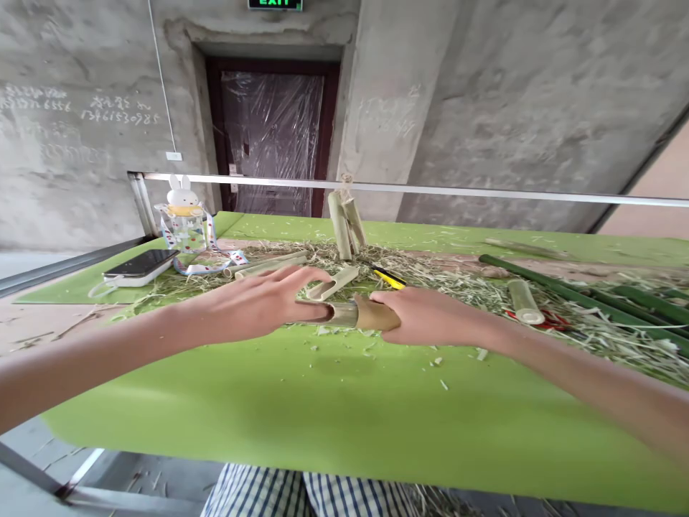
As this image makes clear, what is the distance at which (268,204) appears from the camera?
83.75 inches

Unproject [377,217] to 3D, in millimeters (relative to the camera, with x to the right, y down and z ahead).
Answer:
(242, -440, 1886)

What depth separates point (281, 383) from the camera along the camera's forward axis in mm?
246

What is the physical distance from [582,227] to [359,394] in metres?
4.49

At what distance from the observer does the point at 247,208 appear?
214.5 centimetres

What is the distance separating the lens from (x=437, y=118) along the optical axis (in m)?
2.06

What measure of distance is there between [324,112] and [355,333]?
86.40 inches

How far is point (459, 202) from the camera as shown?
8.689 ft

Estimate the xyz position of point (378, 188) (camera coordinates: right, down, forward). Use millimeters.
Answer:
(93, -275, 701)

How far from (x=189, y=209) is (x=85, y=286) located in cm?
30.7

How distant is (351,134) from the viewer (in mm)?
1596

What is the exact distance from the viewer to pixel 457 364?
0.32 m

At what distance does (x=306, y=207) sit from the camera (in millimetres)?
2179

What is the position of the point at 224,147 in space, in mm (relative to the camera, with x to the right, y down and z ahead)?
(-1030, -1260, 1789)

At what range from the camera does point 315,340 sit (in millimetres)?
316

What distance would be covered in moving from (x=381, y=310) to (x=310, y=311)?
85 millimetres
